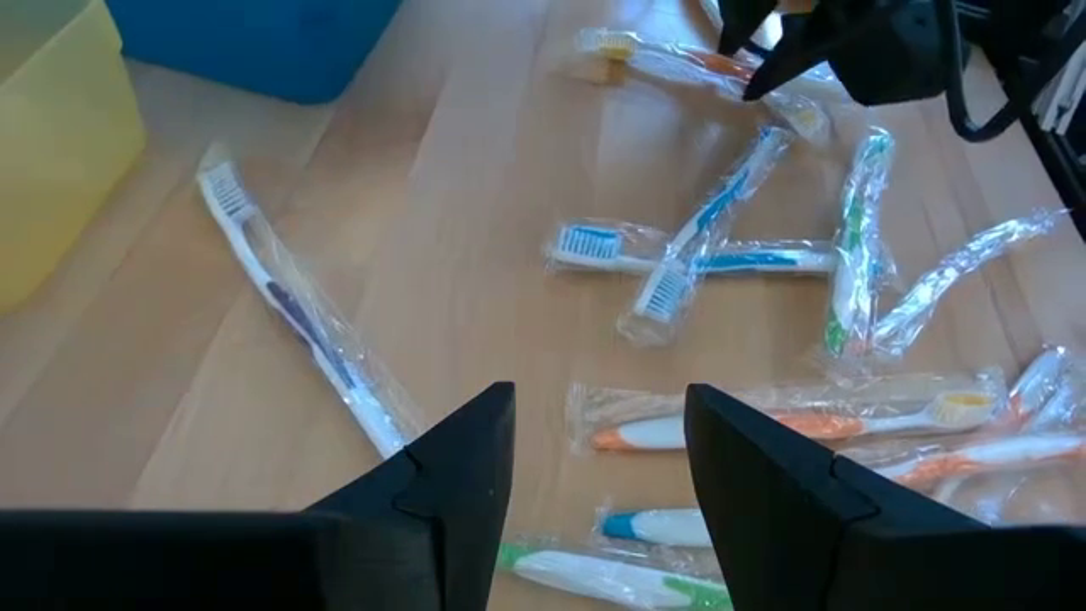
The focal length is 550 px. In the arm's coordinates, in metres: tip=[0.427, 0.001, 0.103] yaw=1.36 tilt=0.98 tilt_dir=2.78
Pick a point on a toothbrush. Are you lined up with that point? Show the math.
Toothbrush: at (635, 586)
Going straight down, the gripper lands at: (516, 532)
Offset right in the picture ≈ 0.040 m
Offset up in the picture ≈ -0.018 m
Picture right, in the arm's axes = (cos(yaw), sin(yaw)) = (cos(1.36), sin(1.36)) = (0.209, 0.978)
Picture up, in the arm's axes = (-sin(yaw), cos(yaw)) = (-0.978, 0.209)
Move = offset right × picture right + offset up × picture up = 0.040 × (0.209, 0.978) + (-0.018) × (-0.978, 0.209) = (0.026, 0.035) m
Target = tip + move = (0.427, 0.001) + (0.026, 0.035) = (0.453, 0.036) m
Length of the move = √(0.026² + 0.035²) = 0.044 m
Lined up (within 0.02 m)? 0.044 ≥ 0.02, so no
